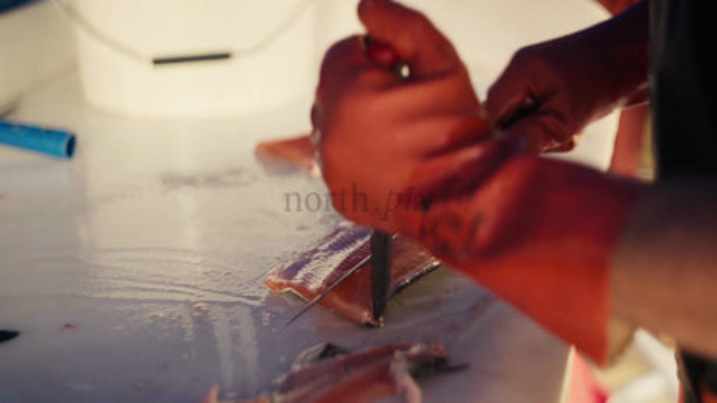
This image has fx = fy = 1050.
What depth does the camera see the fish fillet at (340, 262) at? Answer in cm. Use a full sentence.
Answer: The z-distance from the camera to the fish fillet at (340, 262) is 89.1 cm.
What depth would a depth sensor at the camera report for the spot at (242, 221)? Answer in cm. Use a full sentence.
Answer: As far as I can tell, the spot at (242, 221) is 103.7 cm from the camera.
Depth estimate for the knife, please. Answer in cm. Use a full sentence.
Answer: Seen from the camera, the knife lies at a depth of 83.7 cm.
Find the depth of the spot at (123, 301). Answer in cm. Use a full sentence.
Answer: Seen from the camera, the spot at (123, 301) lies at a depth of 88.9 cm.
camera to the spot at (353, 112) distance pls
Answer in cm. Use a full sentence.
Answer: The spot at (353, 112) is at a depth of 67.1 cm.
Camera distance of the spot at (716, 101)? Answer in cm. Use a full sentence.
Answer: From the lens, the spot at (716, 101) is about 64.0 cm away.
